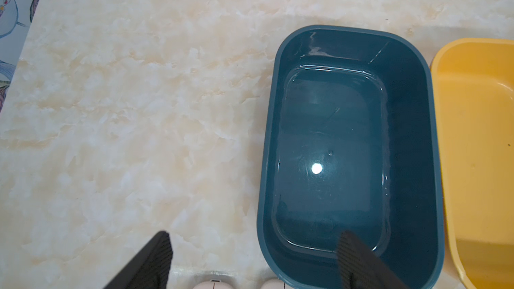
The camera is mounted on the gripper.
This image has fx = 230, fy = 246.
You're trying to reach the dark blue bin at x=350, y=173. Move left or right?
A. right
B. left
A
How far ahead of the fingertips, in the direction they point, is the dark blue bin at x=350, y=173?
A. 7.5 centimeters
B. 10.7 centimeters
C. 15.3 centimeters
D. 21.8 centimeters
C
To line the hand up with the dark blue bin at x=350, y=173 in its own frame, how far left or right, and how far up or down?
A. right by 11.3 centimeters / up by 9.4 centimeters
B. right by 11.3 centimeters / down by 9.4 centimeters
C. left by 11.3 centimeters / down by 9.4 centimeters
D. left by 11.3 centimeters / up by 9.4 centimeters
B
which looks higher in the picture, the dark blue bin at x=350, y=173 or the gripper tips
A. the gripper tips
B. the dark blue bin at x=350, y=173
B
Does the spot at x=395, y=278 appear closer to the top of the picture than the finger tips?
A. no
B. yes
A
